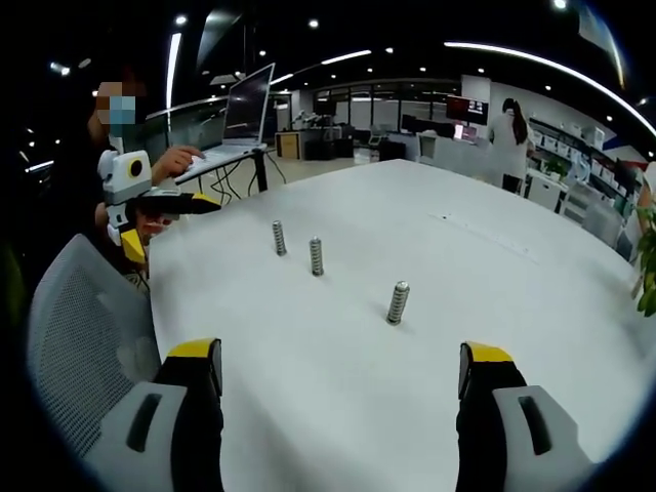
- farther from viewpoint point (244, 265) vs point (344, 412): Point (244, 265).
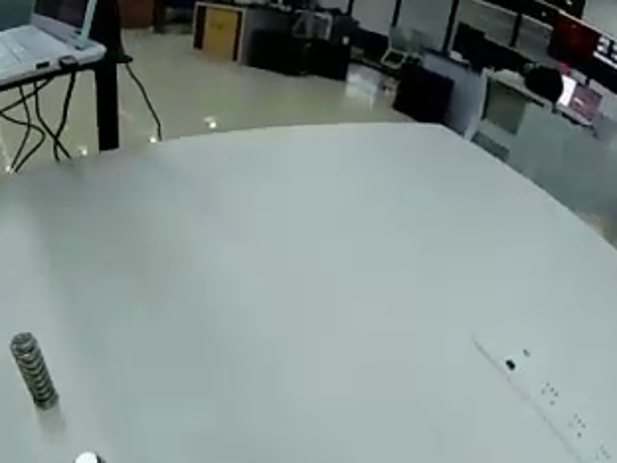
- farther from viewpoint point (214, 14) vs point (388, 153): Point (214, 14).
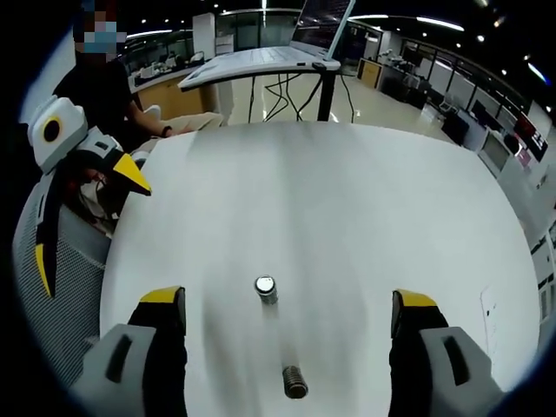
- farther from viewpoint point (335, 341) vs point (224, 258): Point (224, 258).
